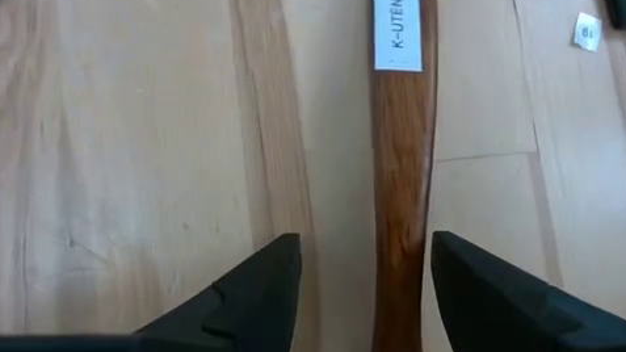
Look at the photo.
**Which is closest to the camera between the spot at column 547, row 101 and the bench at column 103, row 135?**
bench at column 103, row 135

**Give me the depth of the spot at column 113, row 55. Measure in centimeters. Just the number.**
11.4

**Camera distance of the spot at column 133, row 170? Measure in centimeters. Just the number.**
11.0

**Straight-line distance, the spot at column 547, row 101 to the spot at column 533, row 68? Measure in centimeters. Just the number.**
1.1

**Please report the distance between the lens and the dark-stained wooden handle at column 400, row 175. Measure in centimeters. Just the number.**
10.5

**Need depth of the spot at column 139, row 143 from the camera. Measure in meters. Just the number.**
0.111

